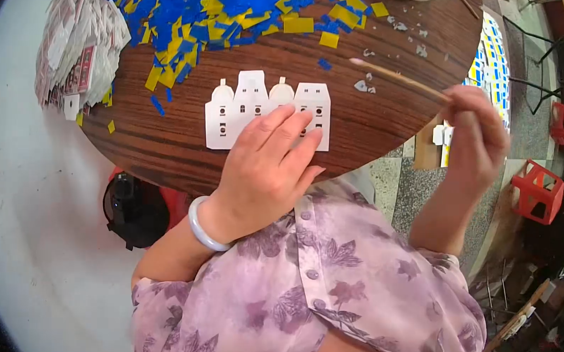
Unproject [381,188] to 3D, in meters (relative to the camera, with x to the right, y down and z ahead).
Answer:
(0.497, 0.070, 1.014)

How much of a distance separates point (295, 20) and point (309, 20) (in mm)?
17

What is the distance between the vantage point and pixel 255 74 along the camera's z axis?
0.781 feet

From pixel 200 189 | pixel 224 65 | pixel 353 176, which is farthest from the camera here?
pixel 353 176

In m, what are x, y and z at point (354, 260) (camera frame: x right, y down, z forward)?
(0.081, 0.099, 0.228)

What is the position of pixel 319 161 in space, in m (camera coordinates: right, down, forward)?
(0.045, -0.018, 0.263)

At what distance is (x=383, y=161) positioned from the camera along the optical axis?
0.972 meters

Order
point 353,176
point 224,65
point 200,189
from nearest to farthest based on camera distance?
point 224,65, point 200,189, point 353,176

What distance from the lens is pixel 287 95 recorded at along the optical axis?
0.244m

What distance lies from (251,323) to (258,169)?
14.6 cm

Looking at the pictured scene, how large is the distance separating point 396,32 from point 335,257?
293 mm

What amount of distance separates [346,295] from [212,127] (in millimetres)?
248

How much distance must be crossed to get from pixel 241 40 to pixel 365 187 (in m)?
0.351

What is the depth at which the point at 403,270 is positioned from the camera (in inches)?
7.87

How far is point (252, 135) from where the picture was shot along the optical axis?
0.703ft

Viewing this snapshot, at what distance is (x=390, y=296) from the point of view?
0.178 m

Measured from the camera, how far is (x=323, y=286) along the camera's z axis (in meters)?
0.206

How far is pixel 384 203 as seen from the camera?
1.036 metres

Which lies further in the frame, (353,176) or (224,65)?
(353,176)

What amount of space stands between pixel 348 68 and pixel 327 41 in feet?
0.135

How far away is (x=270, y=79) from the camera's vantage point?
24.0 centimetres
